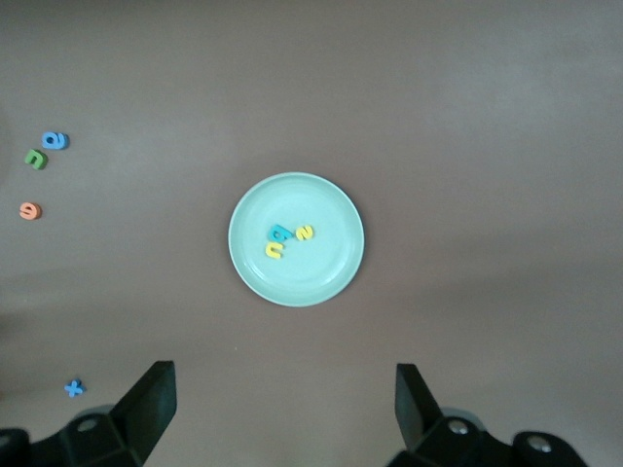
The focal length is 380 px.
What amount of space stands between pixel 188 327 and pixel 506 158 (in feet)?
1.817

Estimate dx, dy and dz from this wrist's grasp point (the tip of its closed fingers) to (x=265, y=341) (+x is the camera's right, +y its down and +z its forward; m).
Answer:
(-0.067, 0.112, 0.440)

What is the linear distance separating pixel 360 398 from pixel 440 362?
142 mm

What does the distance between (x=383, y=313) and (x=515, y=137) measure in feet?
1.076

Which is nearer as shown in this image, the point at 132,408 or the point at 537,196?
the point at 132,408

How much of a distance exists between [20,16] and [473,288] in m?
0.775

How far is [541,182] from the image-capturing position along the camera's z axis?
556mm

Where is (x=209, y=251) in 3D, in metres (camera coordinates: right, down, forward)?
(-0.161, 0.026, 0.583)

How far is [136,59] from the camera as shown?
1.772ft

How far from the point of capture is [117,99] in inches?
21.64

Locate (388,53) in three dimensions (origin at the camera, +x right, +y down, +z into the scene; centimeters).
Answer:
(10.6, -25.7, 53.2)

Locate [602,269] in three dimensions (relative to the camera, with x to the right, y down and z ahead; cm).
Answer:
(44.3, 5.2, 57.4)

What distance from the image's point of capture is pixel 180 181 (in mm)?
567

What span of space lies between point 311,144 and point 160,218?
258 mm

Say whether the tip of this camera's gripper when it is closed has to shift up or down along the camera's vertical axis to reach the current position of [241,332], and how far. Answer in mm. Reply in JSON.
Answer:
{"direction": "down", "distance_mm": 96}

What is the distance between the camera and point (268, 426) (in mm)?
628

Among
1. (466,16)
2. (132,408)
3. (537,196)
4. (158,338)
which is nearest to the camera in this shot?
(132,408)

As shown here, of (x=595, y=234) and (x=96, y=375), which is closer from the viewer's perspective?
(x=595, y=234)

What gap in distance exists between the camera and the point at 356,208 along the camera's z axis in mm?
567

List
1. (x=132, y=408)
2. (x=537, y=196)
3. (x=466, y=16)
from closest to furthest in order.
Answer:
(x=132, y=408), (x=466, y=16), (x=537, y=196)

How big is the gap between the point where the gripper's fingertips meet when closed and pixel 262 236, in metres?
0.416

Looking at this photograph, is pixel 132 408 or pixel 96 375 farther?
pixel 96 375

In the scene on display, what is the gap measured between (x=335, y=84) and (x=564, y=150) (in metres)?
0.349

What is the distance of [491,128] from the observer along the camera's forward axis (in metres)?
0.545

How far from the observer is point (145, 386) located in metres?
0.127

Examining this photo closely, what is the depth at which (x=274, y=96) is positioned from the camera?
544mm

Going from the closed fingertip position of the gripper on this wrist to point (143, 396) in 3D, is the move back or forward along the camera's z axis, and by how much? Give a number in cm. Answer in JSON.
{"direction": "back", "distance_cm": 4.2}
